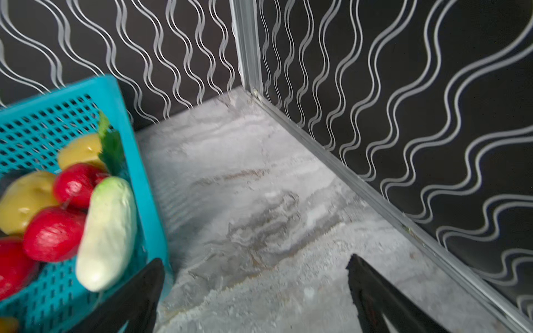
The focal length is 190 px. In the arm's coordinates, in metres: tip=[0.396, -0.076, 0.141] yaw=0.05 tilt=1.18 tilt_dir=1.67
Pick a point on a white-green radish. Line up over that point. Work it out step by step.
White-green radish: at (108, 239)
Where the gripper would land: (269, 301)
Gap right in the image ≈ -0.167 m
Gap up in the image ≈ 0.048 m
Image right, in the arm's axes = (cos(yaw), sin(yaw)) = (cos(0.05), sin(0.05)) = (0.999, 0.050)
Image up, in the arm's axes = (-sin(yaw), cos(yaw)) = (-0.050, 0.999)
Move = gap right × image right + gap up × image up = -0.167 × (0.999, 0.050) + 0.048 × (-0.050, 0.999) = (-0.169, 0.040) m
New position = tip + move = (0.396, -0.076) + (-0.169, 0.040) = (0.227, -0.036) m
Length of the move = √((-0.169)² + 0.040²) = 0.174 m
Lined up before moving (within 0.02 m)? 0.174 ≥ 0.02, so no
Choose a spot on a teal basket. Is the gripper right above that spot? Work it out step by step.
Teal basket: at (45, 121)
Where the gripper would land: (269, 301)
Gap right in the image ≈ -0.335 m
Gap up in the image ≈ 0.213 m
Image right, in the arm's axes = (cos(yaw), sin(yaw)) = (cos(0.05), sin(0.05)) = (0.999, 0.050)
Image up, in the arm's axes = (-sin(yaw), cos(yaw)) = (-0.050, 0.999)
Move = gap right × image right + gap up × image up = -0.335 × (0.999, 0.050) + 0.213 × (-0.050, 0.999) = (-0.345, 0.196) m
New position = tip + move = (0.396, -0.076) + (-0.345, 0.196) = (0.051, 0.120) m
Length of the move = √((-0.345)² + 0.196²) = 0.397 m
Lined up (within 0.02 m)? 0.397 ≥ 0.02, so no
